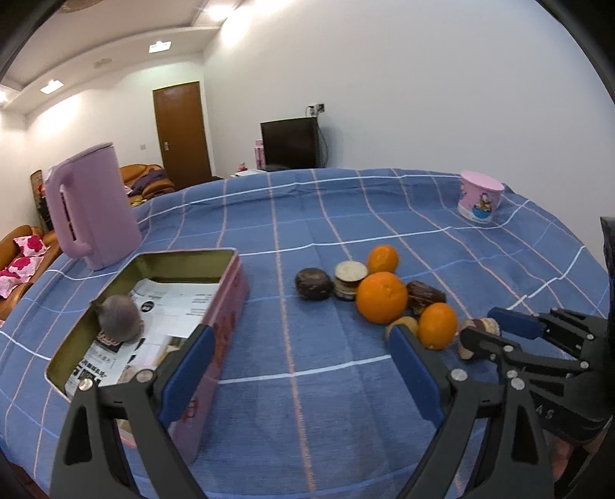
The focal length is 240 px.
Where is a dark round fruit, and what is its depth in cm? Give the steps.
Location: (312, 283)
Edges: (295, 284), (333, 284)
Apparent size = 333 - 295 = 38 px
Physical size ≈ 3.6 cm
Distance = focal length · physical size / apparent size = 240 · 3.6 / 38 = 22.7 cm
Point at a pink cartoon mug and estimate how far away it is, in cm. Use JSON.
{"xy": [481, 191], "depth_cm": 32.7}
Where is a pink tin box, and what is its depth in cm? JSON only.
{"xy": [227, 276], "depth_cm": 19.5}
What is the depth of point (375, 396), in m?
0.139
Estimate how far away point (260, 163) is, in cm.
225.2
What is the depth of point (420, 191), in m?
0.429
